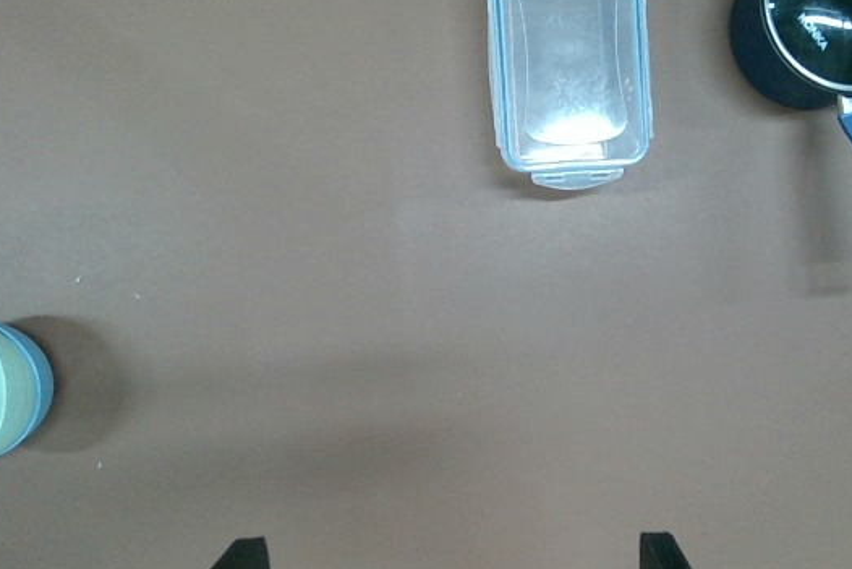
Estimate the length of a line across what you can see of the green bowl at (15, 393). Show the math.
Real span ≈ 11.0 cm
Opposite edges: (15, 328), (15, 446)
Span in the image = 446 − 328 = 118 px
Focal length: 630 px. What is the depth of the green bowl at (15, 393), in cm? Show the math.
Depth = focal length × real span / span in the image = 630 × 11.0 / 118 = 58.7 cm
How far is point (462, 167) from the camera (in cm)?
61.7
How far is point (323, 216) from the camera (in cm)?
61.7
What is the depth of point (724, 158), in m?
0.623
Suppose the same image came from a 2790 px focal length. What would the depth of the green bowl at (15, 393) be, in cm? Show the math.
Depth = focal length × real span / span in the image = 2790 × 11.0 / 118 = 260.1 cm
